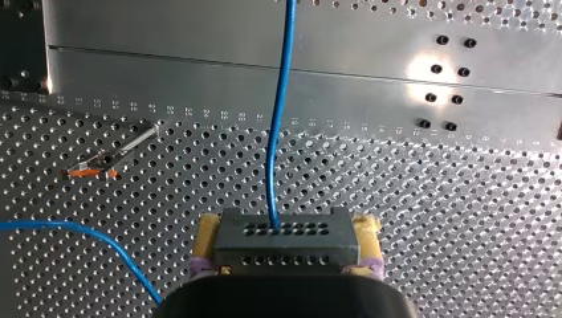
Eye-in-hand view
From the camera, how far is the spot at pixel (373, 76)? About 43.6 centimetres
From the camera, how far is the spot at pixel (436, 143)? About 46.0 centimetres
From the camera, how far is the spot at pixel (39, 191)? About 47.2 centimetres
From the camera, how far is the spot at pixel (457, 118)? About 45.1 centimetres
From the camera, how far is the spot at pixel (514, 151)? About 46.4 centimetres
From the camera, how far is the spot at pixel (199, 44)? About 42.5 centimetres
